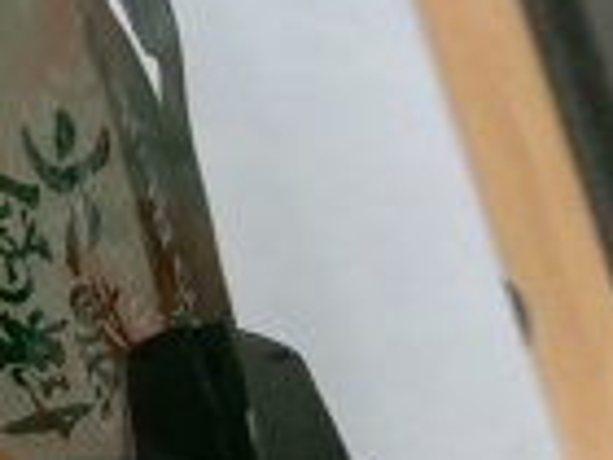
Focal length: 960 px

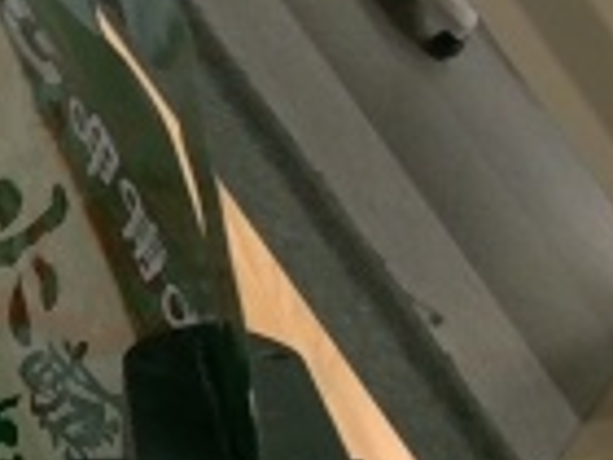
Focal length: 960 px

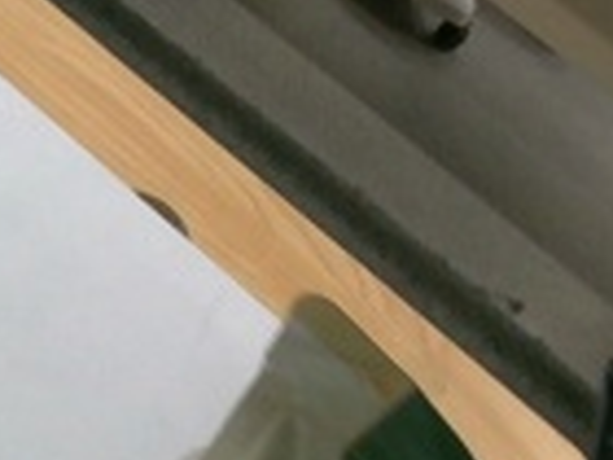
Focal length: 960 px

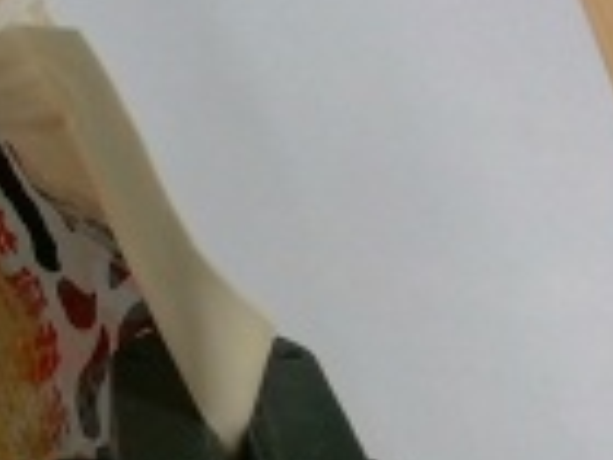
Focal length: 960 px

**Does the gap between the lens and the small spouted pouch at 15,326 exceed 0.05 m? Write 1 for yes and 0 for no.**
1

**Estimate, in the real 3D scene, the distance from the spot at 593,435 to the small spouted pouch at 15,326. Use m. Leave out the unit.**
0.316

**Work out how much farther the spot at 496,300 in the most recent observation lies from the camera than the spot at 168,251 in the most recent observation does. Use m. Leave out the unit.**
0.303

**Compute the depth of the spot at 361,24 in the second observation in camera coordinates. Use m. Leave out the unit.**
1.845

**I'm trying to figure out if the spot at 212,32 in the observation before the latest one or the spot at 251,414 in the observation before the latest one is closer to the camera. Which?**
spot at 251,414 in the observation before the latest one

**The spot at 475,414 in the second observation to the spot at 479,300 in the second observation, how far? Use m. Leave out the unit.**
0.222

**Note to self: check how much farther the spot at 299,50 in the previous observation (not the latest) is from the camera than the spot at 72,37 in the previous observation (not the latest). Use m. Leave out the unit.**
1.199

